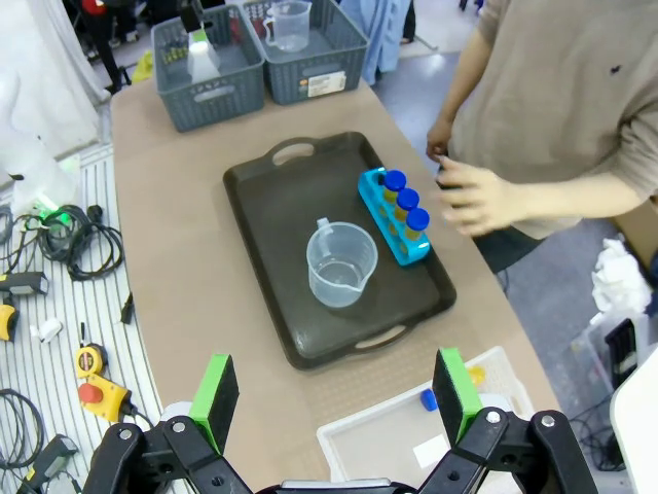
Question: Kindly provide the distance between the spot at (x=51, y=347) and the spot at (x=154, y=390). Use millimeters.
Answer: 287mm.

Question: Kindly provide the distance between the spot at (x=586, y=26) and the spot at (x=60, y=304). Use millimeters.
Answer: 1127mm.

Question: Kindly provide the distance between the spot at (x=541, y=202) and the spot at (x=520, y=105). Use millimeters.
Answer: 190mm.

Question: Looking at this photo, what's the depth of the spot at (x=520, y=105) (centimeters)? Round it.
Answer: 54cm.

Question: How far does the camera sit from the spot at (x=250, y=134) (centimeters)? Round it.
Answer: 74cm.

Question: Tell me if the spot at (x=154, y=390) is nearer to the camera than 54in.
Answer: Yes.

